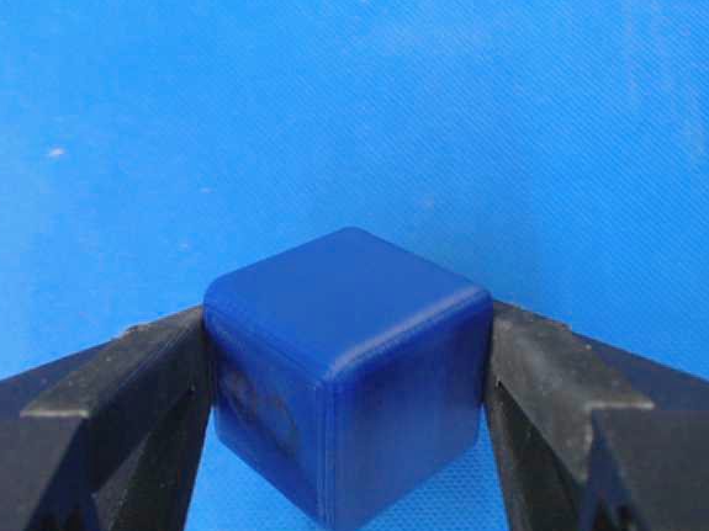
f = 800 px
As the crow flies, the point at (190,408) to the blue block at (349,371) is 3.4 centimetres.
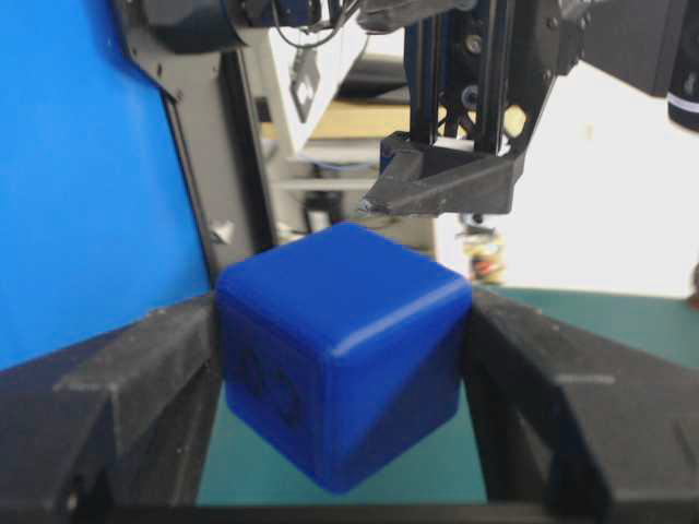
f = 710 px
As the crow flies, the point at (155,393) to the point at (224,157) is 68.7 centimetres.
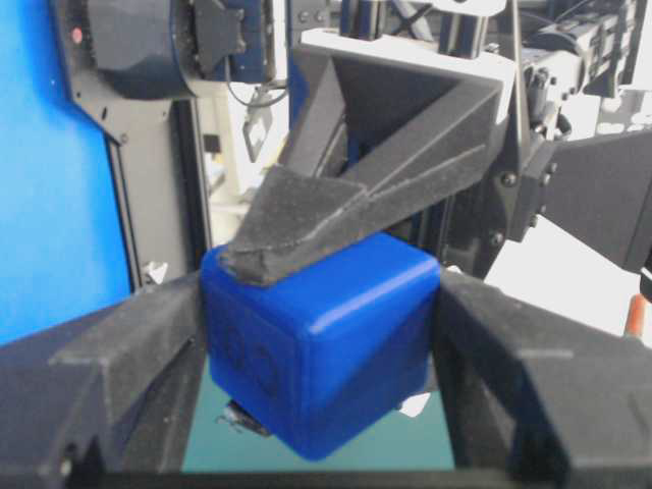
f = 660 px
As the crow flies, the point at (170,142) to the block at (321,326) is 62.5 centimetres.
